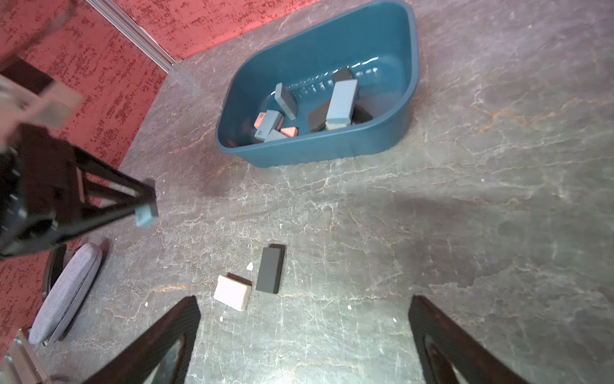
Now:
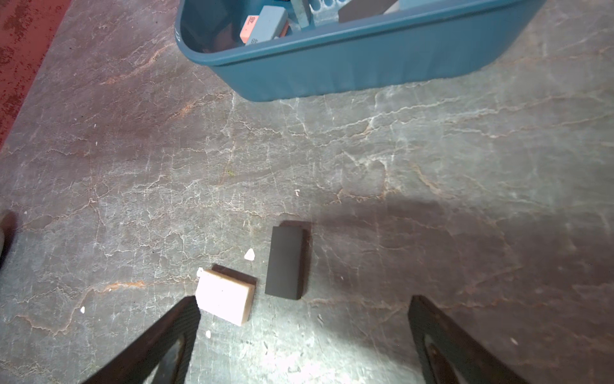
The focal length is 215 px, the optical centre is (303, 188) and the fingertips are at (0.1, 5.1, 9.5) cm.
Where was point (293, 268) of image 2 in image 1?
[273, 274]
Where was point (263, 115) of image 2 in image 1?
[265, 175]
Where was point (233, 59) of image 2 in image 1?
[245, 150]
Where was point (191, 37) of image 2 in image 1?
[222, 136]
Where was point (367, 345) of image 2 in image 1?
[312, 324]
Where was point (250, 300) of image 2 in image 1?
[247, 296]
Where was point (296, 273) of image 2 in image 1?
[274, 277]
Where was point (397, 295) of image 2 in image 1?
[332, 291]
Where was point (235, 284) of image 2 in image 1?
[239, 284]
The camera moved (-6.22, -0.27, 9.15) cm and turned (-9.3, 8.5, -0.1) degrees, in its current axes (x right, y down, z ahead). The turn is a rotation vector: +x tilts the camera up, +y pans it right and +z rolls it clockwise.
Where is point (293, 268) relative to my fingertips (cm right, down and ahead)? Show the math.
Same point in image 1: (273, 274)
Lens distortion: small
With the camera's turn undone = (273, 274) rotated by (9.3, -8.5, 0.1) degrees = (242, 238)
Parallax in x = 242 - 293 = -51 px
Pixels from centre = 242 - 303 = -61 px
Depth = (focal length * move right - pixels from centre * move ahead) / parallax = (215 * (-6.22) - (-61) * 9.15) / (-51) = (-1337.3 - (-558.15)) / (-51) = -779.15 / (-51) = 15.3 cm
Right of the camera ~ -0.7 cm
Down from the camera ~ 5.3 cm
From the fingertips = (right, down, depth) - fingertips = (-0.7, 5.3, 15.3) - (0.1, 5.1, 9.5) = (-0.8, 0.2, 5.8) cm
Would closing now pinch that exact spot? no
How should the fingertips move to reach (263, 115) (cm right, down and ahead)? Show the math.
Same point in image 1: (265, 175)
Lens distortion: small
With the camera's turn undone = (265, 175) rotated by (9.3, -8.5, 0.1) degrees = (230, 138)
Parallax in x = 230 - 263 = -33 px
Pixels from centre = 230 - 303 = -73 px
Depth = (focal length * move right - pixels from centre * move ahead) / parallax = (215 * (-6.22) - (-73) * 9.15) / (-33) = (-1337.3 - (-667.95)) / (-33) = -669.35 / (-33) = 20.3 cm
Right of the camera ~ -3.7 cm
Down from the camera ~ -6.4 cm
From the fingertips = (right, down, depth) - fingertips = (-3.7, -6.4, 20.3) - (0.1, 5.1, 9.5) = (-3.8, -11.5, 10.8) cm
Would closing now pinch that exact spot? no
